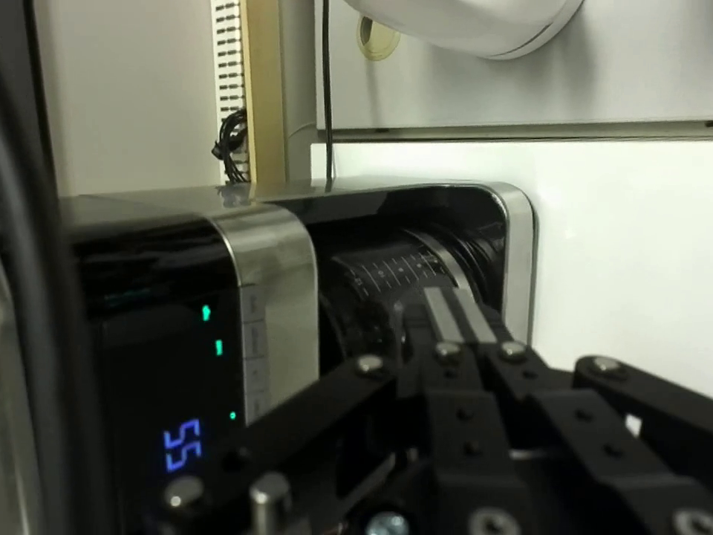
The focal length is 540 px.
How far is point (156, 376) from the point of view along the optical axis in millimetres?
202

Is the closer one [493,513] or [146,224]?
[493,513]

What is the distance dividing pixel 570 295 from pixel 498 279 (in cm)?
5.2

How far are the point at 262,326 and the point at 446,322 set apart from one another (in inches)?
4.07

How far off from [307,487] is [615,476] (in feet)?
0.168

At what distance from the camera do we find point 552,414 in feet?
0.327

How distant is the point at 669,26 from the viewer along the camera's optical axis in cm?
34.0

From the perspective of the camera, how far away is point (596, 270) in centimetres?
36.4

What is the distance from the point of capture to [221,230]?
220mm

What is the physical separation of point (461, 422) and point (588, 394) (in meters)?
0.028

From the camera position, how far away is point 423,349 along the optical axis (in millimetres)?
134

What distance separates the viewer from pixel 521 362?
0.126m

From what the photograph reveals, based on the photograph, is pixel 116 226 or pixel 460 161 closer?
pixel 116 226

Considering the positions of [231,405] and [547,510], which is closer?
[547,510]

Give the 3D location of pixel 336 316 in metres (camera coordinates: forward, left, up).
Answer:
(0.309, 0.011, -0.028)

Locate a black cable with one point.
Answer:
[32,223]

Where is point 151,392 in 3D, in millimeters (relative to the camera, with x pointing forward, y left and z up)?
(202, 76, -47)

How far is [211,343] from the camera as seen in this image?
0.703 ft
